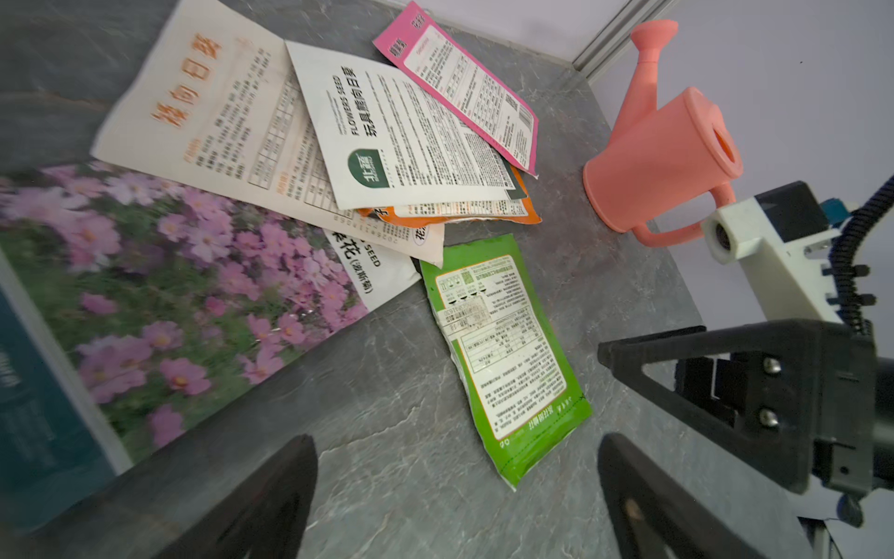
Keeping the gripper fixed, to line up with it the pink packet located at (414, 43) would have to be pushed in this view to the right.
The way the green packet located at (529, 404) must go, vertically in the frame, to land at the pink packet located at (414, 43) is up.
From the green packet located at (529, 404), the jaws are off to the left as seen in the photo.
